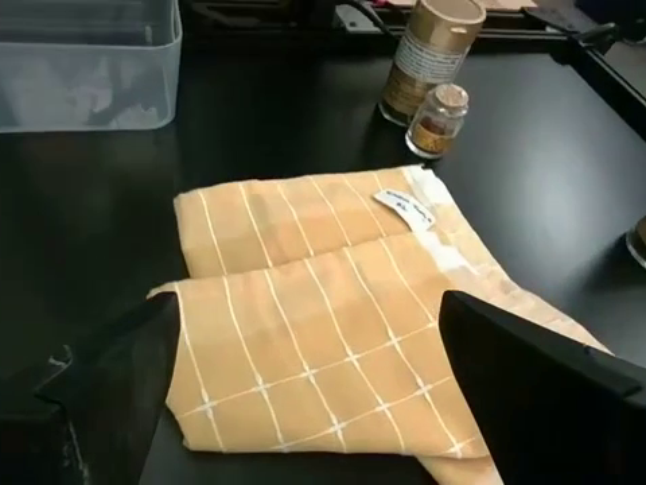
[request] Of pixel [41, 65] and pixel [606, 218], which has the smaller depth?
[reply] pixel [41, 65]
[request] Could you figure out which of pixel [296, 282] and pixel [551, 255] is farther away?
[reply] pixel [551, 255]
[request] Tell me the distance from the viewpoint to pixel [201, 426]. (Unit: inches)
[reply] 8.7
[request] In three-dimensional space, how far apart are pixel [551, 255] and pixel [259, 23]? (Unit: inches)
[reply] 14.5
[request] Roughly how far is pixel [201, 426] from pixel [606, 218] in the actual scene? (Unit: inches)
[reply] 15.8
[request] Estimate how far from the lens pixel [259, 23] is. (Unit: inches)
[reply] 18.5
